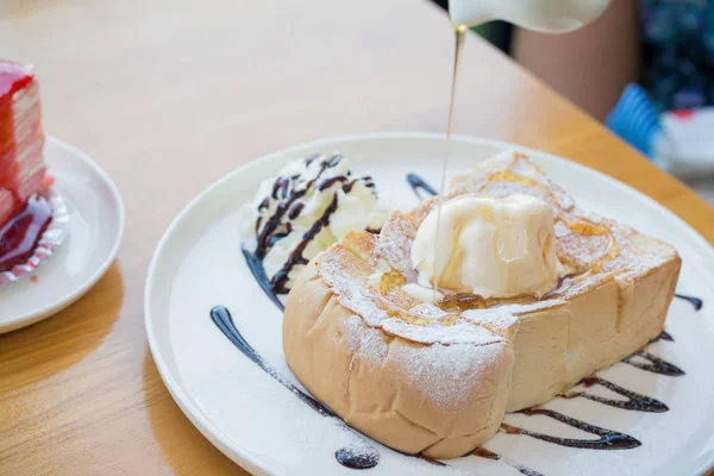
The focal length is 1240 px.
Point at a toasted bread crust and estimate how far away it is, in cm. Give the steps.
Location: (476, 371)
Opposite edges: (290, 368), (676, 271)
Span in the image = sqrt((676 - 290)**2 + (368 - 271)**2) = 398 px
Real span ~ 13.4 cm
Distance = focal length * real span / span in the image = 1240 * 13.4 / 398 = 41.7 cm
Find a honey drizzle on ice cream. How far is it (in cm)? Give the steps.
Location: (449, 130)
Opposite edges: (434, 287), (461, 25)
Span in the image = sqrt((461 - 434)**2 + (287 - 25)**2) = 263 px
Real span ~ 8.8 cm
Distance = focal length * real span / span in the image = 1240 * 8.8 / 263 = 41.5 cm
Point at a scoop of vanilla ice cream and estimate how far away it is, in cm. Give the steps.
Location: (489, 246)
Opposite edges: (412, 245), (555, 248)
Span in the image = sqrt((555 - 412)**2 + (248 - 245)**2) = 143 px
Real span ~ 4.9 cm
Distance = focal length * real span / span in the image = 1240 * 4.9 / 143 = 42.5 cm
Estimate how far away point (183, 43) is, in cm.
61.7
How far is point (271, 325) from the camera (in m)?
0.449
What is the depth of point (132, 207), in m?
0.505
